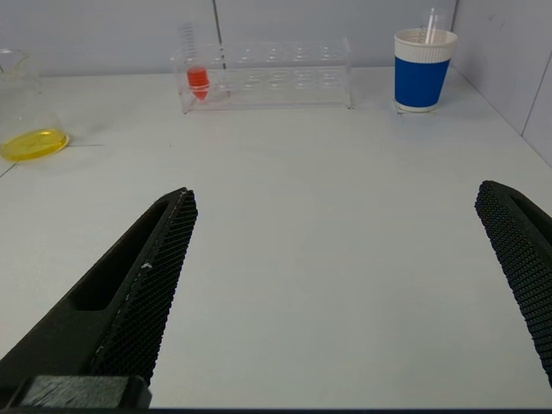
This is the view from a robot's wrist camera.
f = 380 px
The real-world width of the blue-and-white paper cup is close to 6.3 cm.
